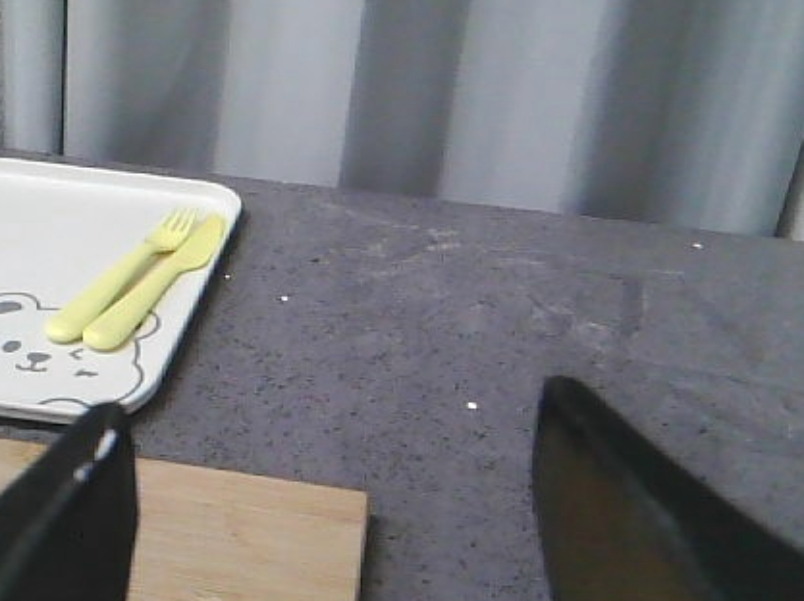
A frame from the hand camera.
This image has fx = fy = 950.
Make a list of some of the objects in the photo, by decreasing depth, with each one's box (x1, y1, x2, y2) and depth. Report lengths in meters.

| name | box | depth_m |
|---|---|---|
| yellow fork | [44, 208, 197, 343] | 0.519 |
| yellow knife | [83, 214, 226, 353] | 0.518 |

